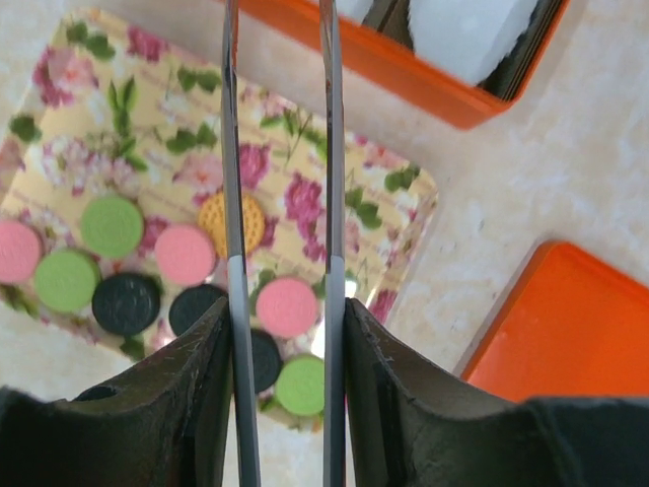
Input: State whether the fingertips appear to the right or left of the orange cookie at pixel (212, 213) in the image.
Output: right
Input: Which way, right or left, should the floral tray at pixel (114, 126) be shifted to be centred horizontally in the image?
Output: right
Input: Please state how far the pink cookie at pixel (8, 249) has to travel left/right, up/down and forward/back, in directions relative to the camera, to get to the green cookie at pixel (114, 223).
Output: right by 7.4 centimetres; up by 1.8 centimetres; forward by 0.2 centimetres
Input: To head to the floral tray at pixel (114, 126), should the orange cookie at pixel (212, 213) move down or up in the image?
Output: up
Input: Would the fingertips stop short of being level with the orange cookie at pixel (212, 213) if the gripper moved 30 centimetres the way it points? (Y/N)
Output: N
